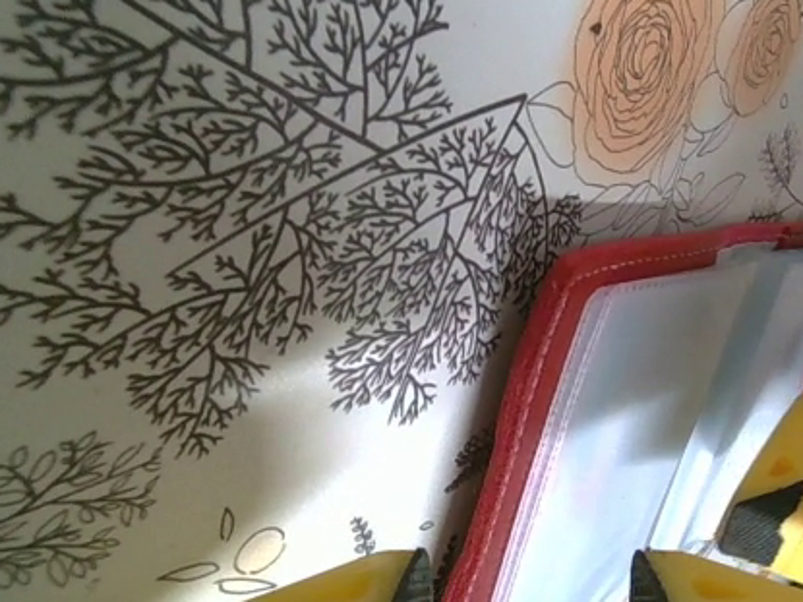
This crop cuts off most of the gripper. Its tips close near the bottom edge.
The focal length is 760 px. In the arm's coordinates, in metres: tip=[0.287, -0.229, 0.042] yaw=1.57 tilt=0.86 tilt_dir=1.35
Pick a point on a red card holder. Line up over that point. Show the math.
Red card holder: pixel (585, 270)
Spot straight below the gripper: (381, 473)
Error right in the picture ≈ 0.035 m
Error up in the picture ≈ 0.021 m
Picture right, in the arm's axes = (cos(yaw), sin(yaw)) = (cos(1.57), sin(1.57)) = (0.001, 1.000)
Picture up, in the arm's axes = (-sin(yaw), cos(yaw)) = (-1.000, 0.001)
Move = error right × picture right + error up × picture up = 0.035 × (0.001, 1.000) + 0.021 × (-1.000, 0.001) = (-0.021, 0.035) m
Target = tip + move = (0.287, -0.229) + (-0.021, 0.035) = (0.266, -0.194) m
Length of the move = √((-0.021)² + 0.035²) = 0.041 m
Lined up before moving (within 0.02 m)? 0.041 ≥ 0.02, so no
